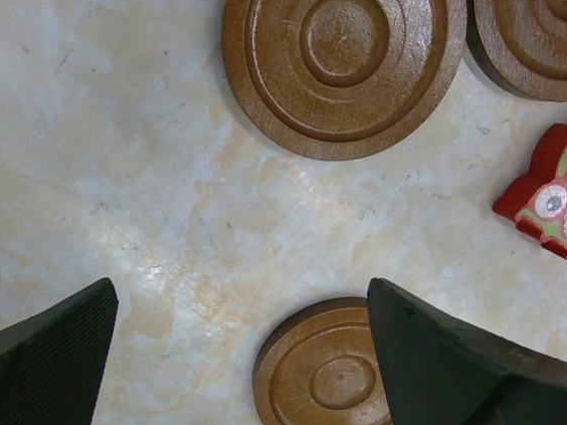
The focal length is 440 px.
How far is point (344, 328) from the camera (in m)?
0.245
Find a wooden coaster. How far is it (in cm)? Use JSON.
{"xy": [342, 58], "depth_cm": 20.1}
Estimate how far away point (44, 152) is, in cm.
20.8
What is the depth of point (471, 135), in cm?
22.3
